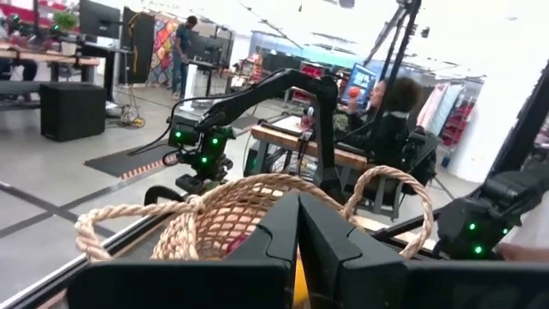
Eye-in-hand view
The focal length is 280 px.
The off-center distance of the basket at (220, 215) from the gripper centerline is 11.4 cm to the left.
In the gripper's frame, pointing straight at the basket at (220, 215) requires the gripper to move down.
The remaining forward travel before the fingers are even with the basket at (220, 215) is 34.3 cm.
